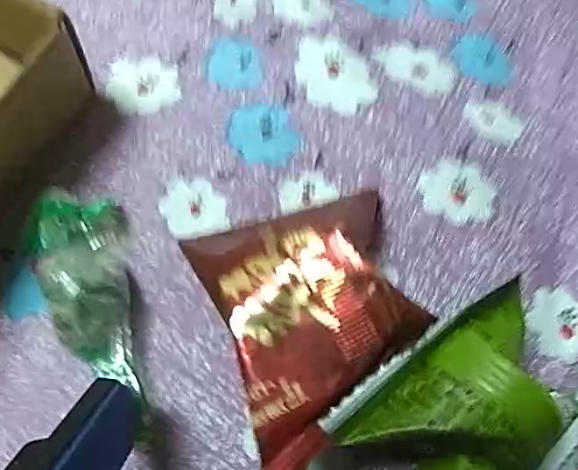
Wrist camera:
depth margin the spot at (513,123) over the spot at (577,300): 21 mm
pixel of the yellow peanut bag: No yellow peanut bag in this image
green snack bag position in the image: (467,400)
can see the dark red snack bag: True
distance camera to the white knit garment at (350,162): Not in this picture
